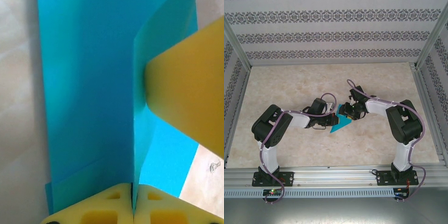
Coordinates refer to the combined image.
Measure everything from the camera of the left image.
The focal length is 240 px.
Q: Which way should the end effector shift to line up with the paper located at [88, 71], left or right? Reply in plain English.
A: To bring the tool in line with the paper located at [88, 71], nudge it left.
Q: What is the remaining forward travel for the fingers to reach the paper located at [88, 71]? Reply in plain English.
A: Along the tool axis, the paper located at [88, 71] sits beyond the tool tip by 14 mm.
